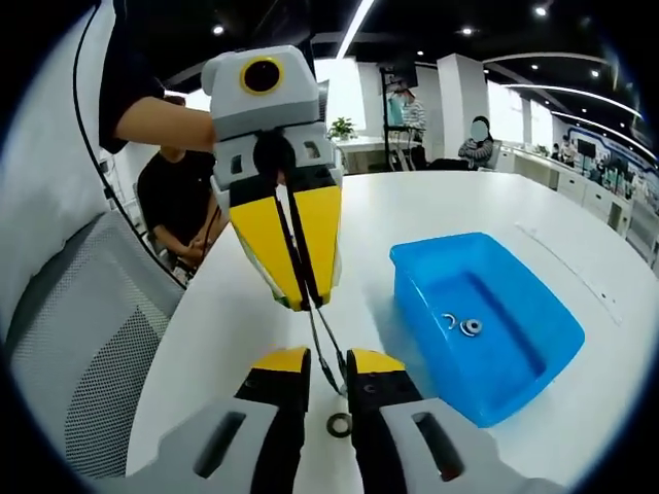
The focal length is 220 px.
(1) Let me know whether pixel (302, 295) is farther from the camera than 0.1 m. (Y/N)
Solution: N
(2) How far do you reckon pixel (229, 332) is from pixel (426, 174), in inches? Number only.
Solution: 27.6
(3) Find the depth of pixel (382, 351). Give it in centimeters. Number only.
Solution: 15.9
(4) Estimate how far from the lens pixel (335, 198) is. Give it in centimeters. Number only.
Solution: 8.9
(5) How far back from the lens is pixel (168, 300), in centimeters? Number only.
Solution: 22.5
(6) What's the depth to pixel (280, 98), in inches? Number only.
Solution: 4.5
